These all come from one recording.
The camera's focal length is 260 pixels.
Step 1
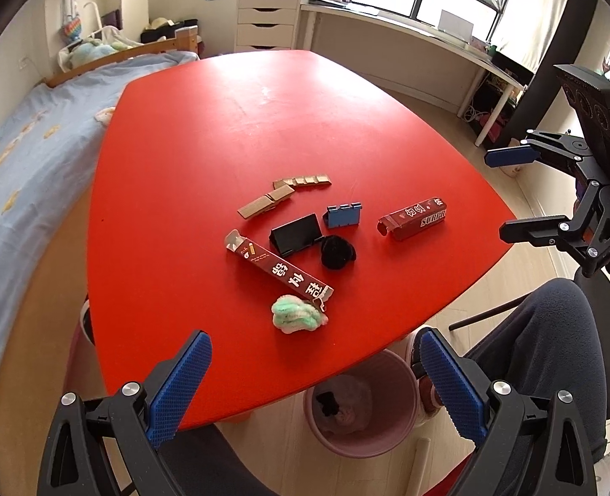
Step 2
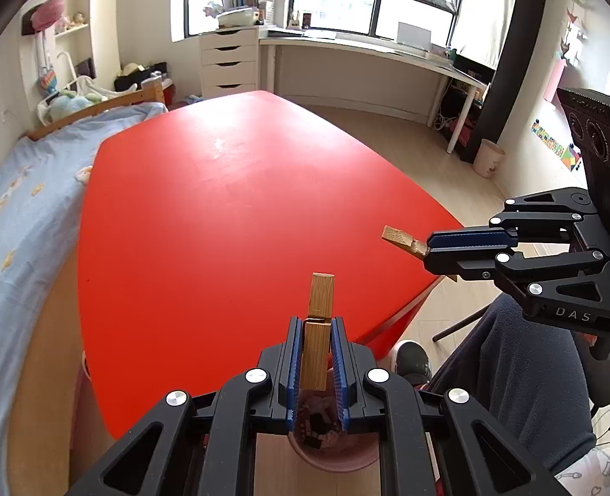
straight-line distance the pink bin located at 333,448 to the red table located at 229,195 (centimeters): 59
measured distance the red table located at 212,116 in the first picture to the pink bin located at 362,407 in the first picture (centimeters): 67
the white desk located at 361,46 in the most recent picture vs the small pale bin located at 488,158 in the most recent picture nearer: white desk
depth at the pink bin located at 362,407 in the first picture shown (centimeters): 53
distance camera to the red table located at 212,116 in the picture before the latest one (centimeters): 33
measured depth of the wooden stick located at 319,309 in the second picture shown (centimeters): 12
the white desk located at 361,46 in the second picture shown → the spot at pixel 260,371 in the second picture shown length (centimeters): 166
